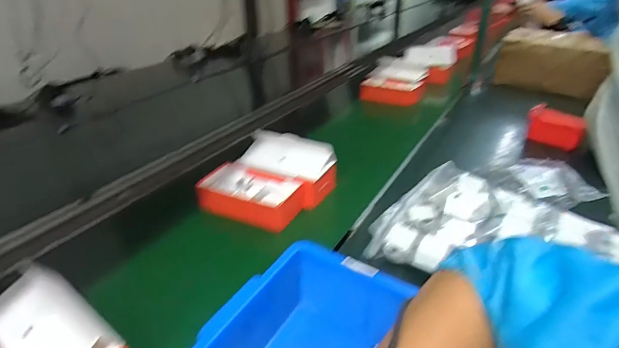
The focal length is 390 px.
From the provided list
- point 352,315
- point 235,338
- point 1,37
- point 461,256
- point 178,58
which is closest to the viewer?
point 461,256

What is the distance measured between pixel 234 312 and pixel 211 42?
5.065 ft

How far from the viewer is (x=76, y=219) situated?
2.261 ft

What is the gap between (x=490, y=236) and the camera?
55.0cm

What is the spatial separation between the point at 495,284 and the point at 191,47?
66.12 inches

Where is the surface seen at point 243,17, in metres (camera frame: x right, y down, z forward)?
(-0.283, -0.669, 1.675)

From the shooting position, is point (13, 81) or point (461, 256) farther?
point (13, 81)

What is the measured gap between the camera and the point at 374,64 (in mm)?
1294

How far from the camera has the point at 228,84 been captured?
2.103m

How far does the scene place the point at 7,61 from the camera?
3.715 feet

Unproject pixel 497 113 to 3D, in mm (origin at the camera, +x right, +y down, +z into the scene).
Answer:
(585, -187, 1220)

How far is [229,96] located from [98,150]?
1056 millimetres

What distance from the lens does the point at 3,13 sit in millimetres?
1080

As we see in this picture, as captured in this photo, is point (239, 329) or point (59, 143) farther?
point (59, 143)

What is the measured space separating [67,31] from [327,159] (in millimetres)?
850

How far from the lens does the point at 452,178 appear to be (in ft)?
2.178

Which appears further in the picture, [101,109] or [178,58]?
[178,58]

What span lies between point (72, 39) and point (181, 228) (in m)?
0.697

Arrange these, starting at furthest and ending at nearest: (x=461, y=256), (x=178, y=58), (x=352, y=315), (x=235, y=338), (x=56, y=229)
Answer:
(x=178, y=58)
(x=56, y=229)
(x=352, y=315)
(x=235, y=338)
(x=461, y=256)

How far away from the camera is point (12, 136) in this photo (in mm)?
1179

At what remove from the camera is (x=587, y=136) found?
2.774ft

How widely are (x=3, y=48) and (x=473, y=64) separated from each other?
142.4 cm

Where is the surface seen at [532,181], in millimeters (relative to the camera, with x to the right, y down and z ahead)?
(417, 14, 730)
